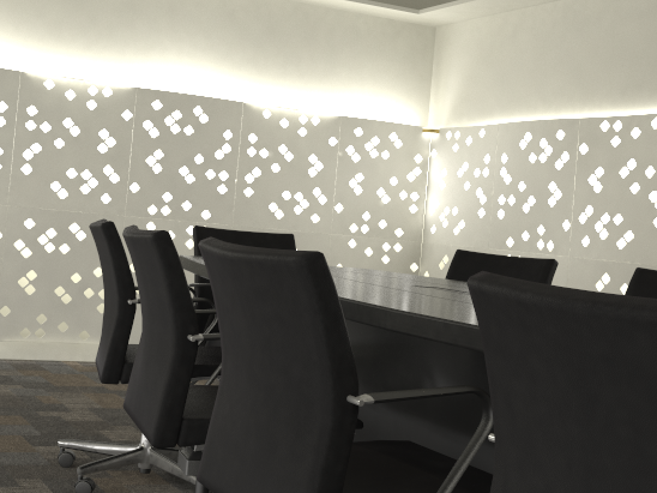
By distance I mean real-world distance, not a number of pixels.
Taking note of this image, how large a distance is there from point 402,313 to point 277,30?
4.08 m

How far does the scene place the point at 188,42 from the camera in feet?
18.2

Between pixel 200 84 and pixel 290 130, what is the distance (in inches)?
21.4

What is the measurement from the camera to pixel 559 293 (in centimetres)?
120

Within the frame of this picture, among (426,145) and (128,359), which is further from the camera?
(426,145)

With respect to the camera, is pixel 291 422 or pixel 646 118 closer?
pixel 291 422

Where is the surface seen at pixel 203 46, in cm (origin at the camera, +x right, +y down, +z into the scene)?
(-66, -106, 557)

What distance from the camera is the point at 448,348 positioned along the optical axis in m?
2.31

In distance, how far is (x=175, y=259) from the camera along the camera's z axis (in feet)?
7.17

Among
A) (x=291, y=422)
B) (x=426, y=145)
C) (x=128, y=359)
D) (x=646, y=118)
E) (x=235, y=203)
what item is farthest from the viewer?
(x=426, y=145)

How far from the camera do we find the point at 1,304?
499cm

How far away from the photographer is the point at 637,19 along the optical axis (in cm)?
493

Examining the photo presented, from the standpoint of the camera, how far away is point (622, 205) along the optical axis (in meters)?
4.84

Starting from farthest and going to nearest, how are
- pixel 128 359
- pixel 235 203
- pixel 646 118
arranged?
pixel 235 203 → pixel 646 118 → pixel 128 359

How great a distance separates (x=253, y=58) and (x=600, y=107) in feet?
5.96

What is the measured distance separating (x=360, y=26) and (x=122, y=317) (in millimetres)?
3532

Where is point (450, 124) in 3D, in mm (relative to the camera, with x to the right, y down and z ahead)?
(686, -697, 6110)

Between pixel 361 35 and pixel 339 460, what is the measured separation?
15.4ft

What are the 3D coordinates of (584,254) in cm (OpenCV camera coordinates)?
(116, 3, 502)

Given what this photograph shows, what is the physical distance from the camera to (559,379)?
4.04ft

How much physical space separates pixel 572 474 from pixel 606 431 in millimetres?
84

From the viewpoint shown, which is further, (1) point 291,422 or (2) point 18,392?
(2) point 18,392

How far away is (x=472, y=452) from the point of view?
67.1 inches
